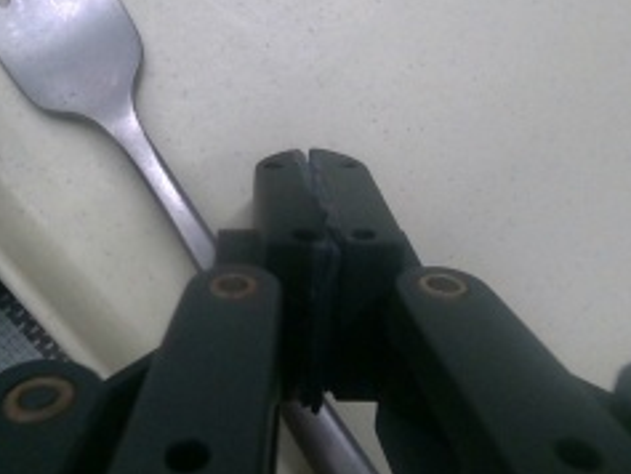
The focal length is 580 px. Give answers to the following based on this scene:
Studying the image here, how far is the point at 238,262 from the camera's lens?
89 mm

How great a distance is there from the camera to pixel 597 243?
0.411 feet

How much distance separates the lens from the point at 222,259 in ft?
0.29

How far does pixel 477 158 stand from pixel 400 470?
6.4 cm

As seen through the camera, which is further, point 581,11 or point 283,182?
point 581,11

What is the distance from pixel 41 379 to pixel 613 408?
2.53 inches

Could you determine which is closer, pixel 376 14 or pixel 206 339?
pixel 206 339

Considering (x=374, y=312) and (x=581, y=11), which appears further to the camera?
(x=581, y=11)

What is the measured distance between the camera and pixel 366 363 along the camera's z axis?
88 mm

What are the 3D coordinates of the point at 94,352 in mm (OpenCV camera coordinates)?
(-39, 20, 97)

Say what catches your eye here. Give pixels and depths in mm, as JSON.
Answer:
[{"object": "metal fork", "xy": [81, 57], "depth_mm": 100}]

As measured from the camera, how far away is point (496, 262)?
0.12 m

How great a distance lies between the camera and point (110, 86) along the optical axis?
0.10m

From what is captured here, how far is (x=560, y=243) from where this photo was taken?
123mm

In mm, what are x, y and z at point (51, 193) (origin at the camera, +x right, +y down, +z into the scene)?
(-47, -8, 99)

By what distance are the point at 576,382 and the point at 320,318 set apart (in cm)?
3.5

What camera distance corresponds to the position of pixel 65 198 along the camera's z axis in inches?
3.94

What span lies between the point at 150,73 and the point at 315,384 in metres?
0.06
